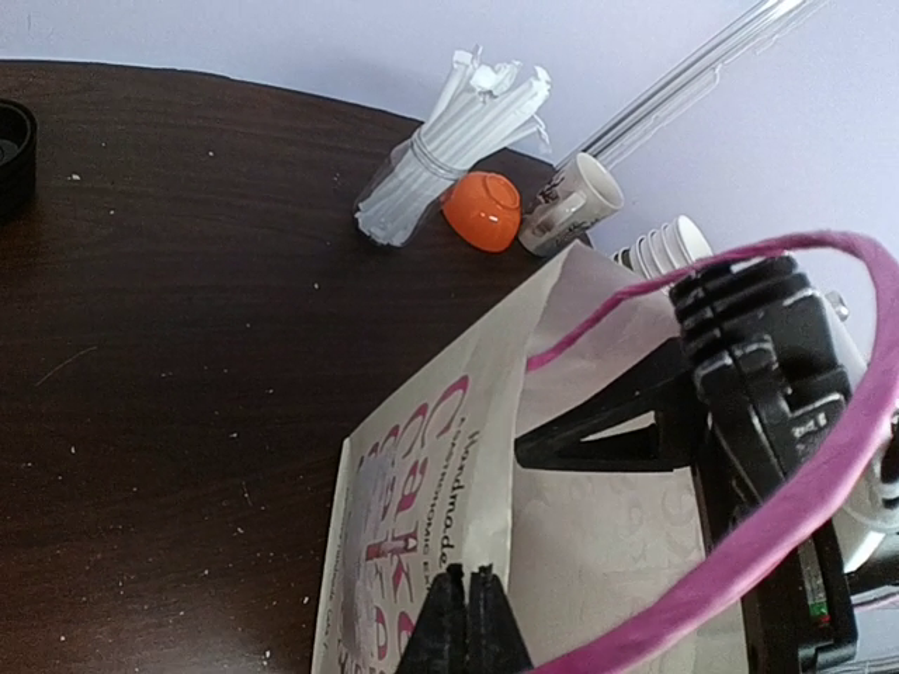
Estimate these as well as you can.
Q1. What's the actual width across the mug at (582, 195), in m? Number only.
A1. 0.077

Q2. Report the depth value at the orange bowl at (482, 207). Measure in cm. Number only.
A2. 55.3

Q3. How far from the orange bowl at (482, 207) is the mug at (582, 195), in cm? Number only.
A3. 12.3

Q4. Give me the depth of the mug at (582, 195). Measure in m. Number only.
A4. 0.544

